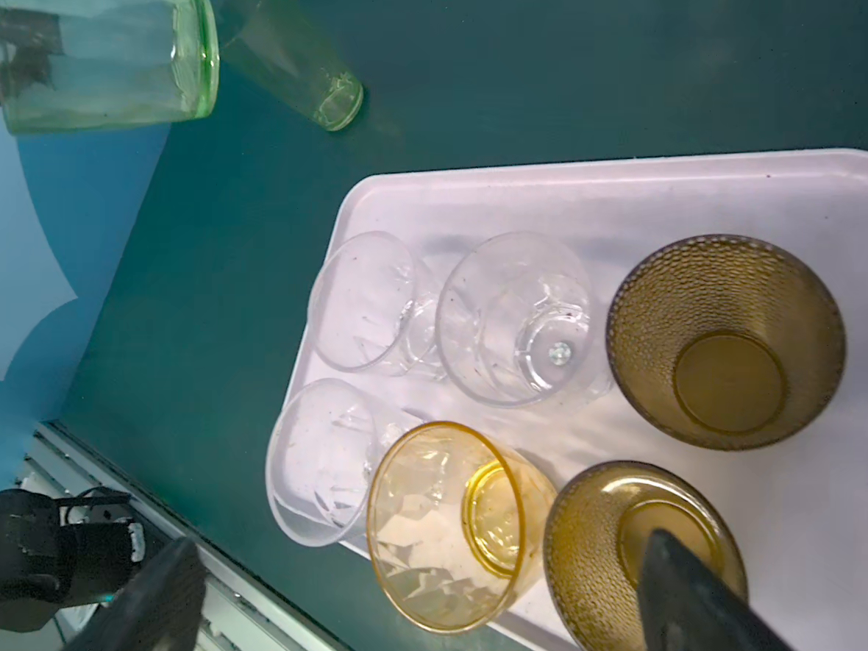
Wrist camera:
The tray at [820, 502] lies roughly 237 mm from the fingertips.
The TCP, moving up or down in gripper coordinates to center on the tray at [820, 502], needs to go 96 mm down.
